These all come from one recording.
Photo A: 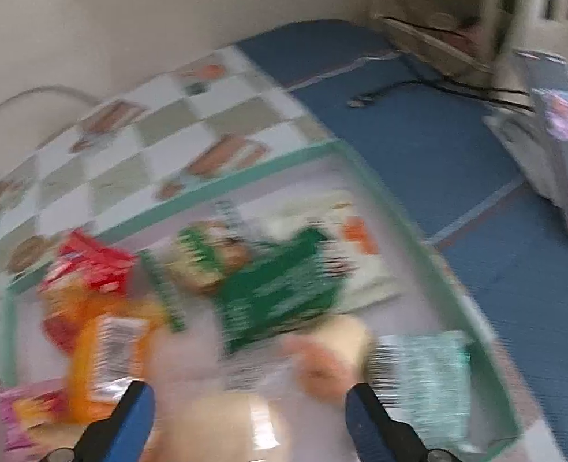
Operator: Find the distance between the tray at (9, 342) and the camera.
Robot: around 20.0 centimeters
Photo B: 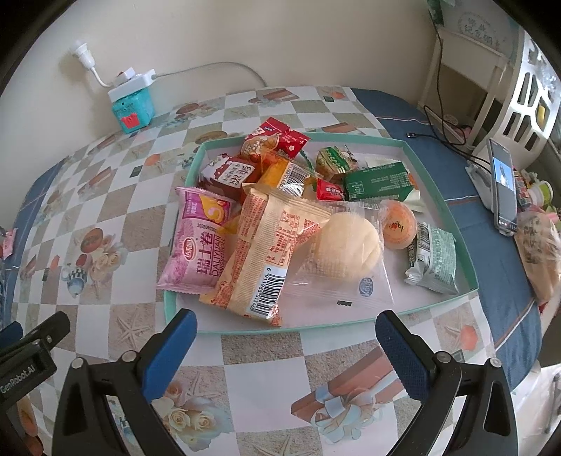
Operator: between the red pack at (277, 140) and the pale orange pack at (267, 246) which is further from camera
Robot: the red pack
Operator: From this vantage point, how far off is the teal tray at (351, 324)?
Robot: around 17.0 centimeters
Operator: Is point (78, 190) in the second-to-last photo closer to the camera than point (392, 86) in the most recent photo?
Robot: yes
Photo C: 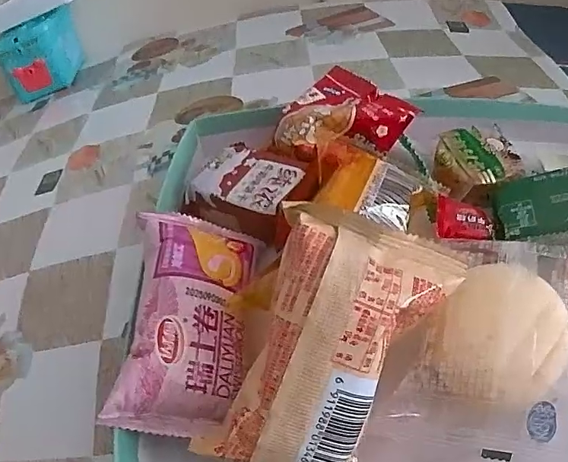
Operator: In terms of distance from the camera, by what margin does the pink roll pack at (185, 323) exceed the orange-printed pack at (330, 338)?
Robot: around 3.6 centimeters
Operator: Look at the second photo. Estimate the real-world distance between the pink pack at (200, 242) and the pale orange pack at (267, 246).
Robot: around 6.2 centimeters
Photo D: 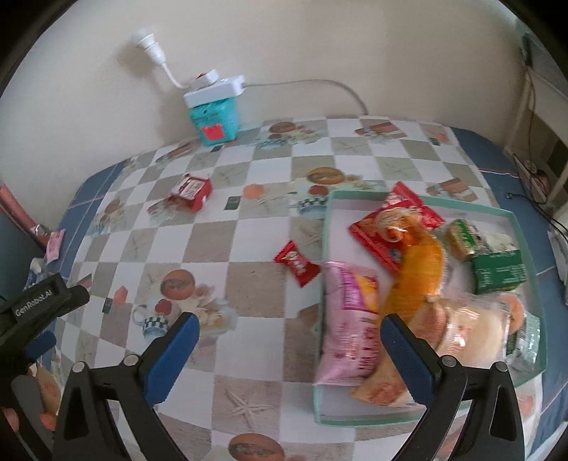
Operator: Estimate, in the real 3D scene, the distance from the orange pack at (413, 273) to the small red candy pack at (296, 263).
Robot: around 11.1 centimeters
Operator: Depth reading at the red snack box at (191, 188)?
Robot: around 28.1 centimeters
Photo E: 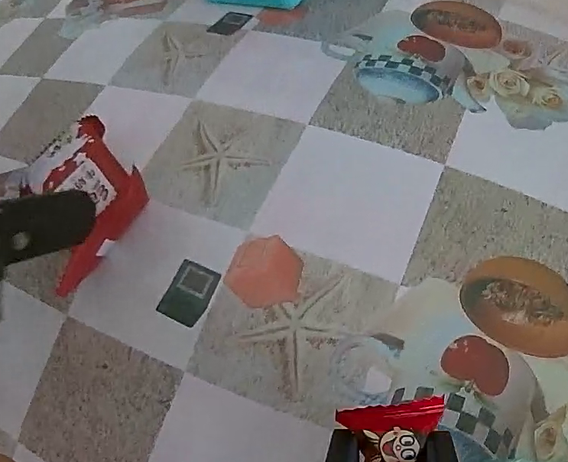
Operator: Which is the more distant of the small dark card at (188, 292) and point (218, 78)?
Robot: point (218, 78)
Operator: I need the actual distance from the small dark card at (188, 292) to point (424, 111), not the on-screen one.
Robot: around 13.6 centimeters
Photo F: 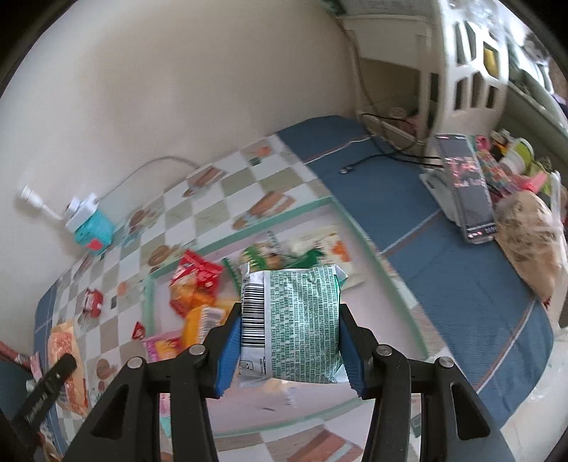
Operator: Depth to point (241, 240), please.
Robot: around 28.9 centimeters
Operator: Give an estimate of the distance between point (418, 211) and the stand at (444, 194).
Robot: around 6.4 centimeters
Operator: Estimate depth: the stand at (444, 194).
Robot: around 27.1 centimeters
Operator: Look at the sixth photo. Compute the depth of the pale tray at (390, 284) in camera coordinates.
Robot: around 20.5 centimeters
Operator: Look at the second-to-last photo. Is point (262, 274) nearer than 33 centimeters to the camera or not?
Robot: yes
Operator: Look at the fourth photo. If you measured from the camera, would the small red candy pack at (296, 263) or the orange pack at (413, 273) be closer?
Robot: the orange pack
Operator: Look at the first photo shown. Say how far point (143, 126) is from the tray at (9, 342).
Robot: around 26.1 centimeters
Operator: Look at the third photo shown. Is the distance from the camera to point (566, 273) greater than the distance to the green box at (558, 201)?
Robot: no
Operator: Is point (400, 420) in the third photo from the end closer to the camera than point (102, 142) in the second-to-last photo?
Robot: yes
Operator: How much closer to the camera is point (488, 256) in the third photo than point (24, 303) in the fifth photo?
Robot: 3.5 centimeters
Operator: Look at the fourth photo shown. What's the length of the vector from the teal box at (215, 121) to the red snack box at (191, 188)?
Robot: around 16.0 centimeters
